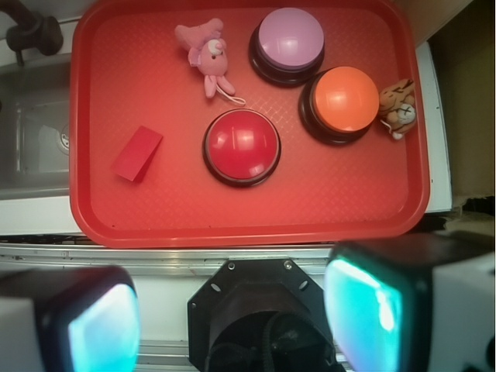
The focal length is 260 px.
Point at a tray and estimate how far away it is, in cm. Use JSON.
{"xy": [232, 220], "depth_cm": 29.4}
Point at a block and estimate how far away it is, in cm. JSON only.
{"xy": [138, 154], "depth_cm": 28.2}
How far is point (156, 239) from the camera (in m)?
0.280
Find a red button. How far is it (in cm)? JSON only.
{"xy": [242, 144], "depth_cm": 27.0}
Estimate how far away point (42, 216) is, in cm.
29.2
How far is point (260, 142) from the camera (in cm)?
27.2
